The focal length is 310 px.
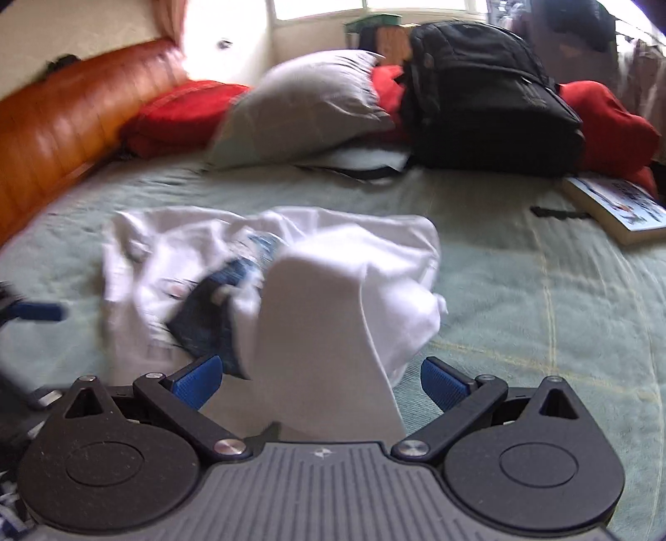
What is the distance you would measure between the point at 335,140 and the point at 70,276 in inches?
22.55

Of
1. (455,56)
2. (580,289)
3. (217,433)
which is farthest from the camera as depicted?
(455,56)

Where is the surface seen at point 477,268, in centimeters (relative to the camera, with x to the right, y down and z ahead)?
(16.6, -1.8, 30.3)

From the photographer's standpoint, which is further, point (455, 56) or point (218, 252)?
point (455, 56)

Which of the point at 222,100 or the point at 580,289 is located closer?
the point at 580,289

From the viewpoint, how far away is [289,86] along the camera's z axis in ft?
2.03

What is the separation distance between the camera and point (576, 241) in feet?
1.05

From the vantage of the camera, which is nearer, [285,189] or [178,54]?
[285,189]

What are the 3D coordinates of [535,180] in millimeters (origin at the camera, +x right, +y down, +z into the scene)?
(399, -196, 454)

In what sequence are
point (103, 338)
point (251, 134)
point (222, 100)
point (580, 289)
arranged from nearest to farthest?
point (580, 289)
point (103, 338)
point (251, 134)
point (222, 100)

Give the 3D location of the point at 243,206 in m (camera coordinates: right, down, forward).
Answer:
(-0.131, -0.131, 0.492)

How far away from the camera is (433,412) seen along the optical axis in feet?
0.64

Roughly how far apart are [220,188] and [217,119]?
38.7 centimetres

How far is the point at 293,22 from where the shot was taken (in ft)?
6.07

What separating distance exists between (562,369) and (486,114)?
377mm

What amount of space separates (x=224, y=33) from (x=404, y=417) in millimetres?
2419

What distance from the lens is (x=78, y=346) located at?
0.29 metres

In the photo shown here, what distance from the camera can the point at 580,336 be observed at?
0.713 ft

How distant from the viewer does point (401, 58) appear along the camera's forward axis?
1306 mm

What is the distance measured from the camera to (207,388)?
4.48 inches

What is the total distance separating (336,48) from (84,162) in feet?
6.44

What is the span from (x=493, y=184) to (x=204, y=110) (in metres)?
0.89

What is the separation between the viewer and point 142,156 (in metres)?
0.93
